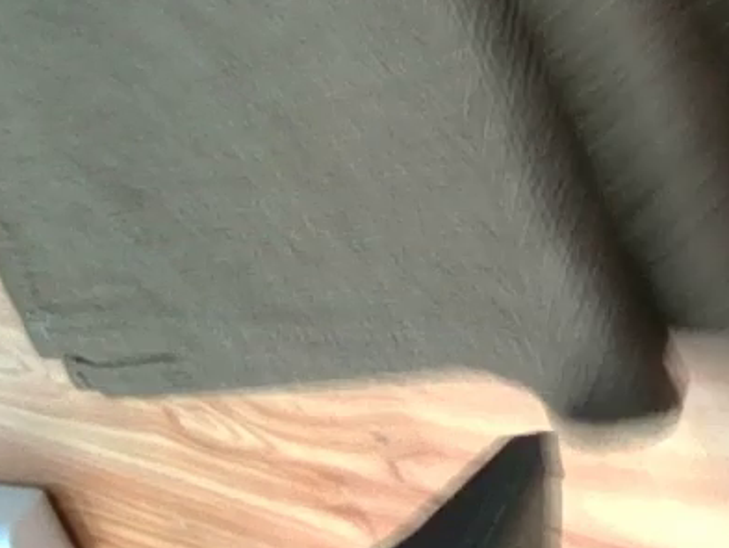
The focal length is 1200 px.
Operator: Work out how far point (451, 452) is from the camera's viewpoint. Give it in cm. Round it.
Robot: 23 cm
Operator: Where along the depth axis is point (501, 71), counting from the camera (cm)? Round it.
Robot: 17 cm
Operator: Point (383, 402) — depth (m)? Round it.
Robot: 0.24 m
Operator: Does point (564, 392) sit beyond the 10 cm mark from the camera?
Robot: yes
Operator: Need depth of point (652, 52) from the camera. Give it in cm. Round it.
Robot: 15 cm
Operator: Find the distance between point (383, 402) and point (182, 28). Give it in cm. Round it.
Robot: 8 cm
